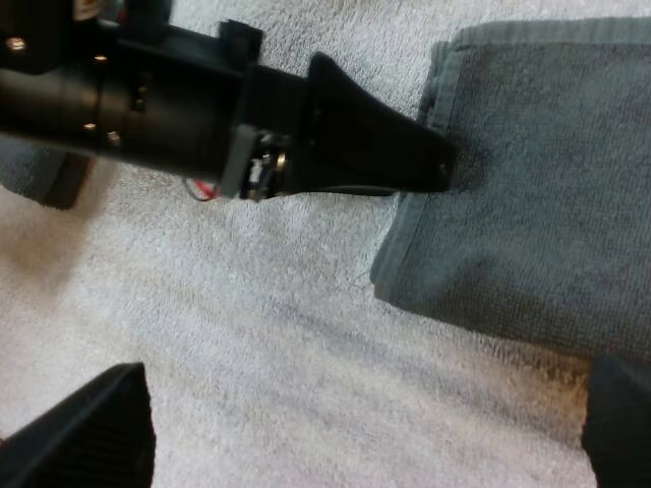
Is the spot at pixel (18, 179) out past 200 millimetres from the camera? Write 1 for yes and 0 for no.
1
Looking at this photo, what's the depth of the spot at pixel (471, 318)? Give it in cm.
Depth: 29.3 centimetres.
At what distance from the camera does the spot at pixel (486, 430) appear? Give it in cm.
Estimated at 28.7 centimetres.
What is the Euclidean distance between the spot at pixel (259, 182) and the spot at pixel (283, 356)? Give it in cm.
roughly 12.8 centimetres
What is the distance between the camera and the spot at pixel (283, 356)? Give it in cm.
34.4 centimetres from the camera.
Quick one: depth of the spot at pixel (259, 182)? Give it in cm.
It's 24.9 centimetres away.
